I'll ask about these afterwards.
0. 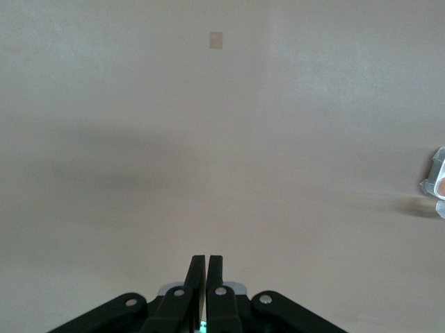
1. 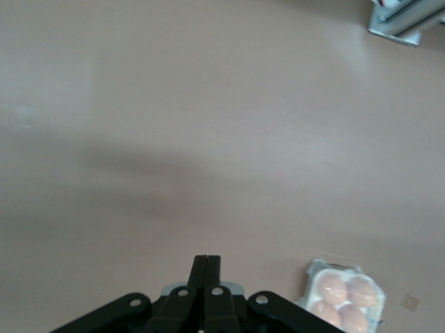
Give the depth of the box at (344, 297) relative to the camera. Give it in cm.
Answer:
Approx. 39.8 centimetres
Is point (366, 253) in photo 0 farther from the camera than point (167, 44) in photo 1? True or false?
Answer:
True
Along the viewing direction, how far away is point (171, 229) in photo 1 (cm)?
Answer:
Approx. 42.4 centimetres
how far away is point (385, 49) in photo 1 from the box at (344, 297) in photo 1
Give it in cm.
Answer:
Approx. 38.5 centimetres
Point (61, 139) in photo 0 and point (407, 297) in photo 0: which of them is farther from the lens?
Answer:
Point (407, 297) in photo 0
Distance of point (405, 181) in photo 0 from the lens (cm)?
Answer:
Approx. 56.7 centimetres
